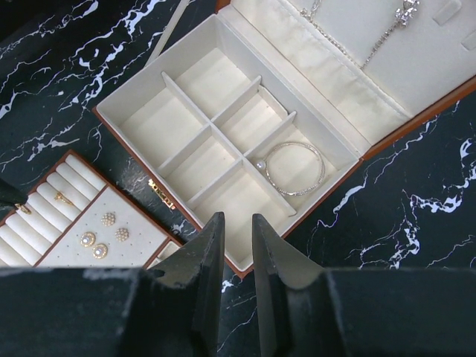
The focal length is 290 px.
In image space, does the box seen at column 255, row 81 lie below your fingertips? no
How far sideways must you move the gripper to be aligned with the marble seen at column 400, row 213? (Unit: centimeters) right: 19.6 centimetres
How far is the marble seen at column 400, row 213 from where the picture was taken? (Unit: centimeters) ~35.1 centimetres
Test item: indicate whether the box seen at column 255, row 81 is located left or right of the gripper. right
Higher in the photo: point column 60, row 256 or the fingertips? the fingertips
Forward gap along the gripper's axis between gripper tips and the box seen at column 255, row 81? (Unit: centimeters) ~21.8 centimetres
